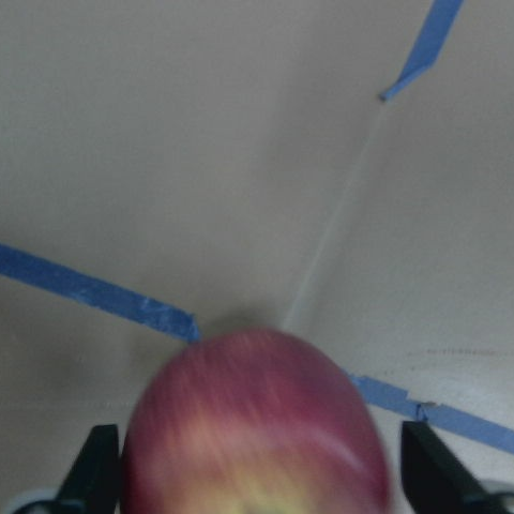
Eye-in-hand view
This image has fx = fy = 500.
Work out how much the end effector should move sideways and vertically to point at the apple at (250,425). left: 0.2 in, up: 0.8 in
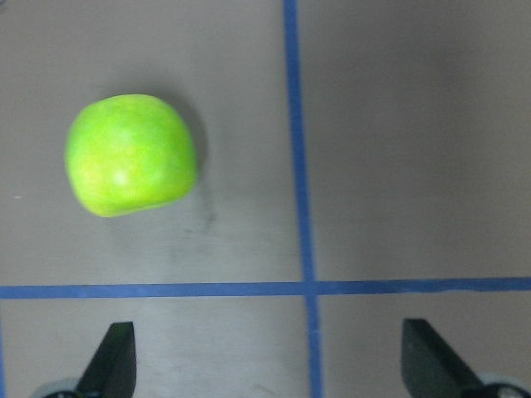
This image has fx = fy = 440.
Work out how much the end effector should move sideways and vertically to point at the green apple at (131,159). left: 2.8 in, up: 2.1 in
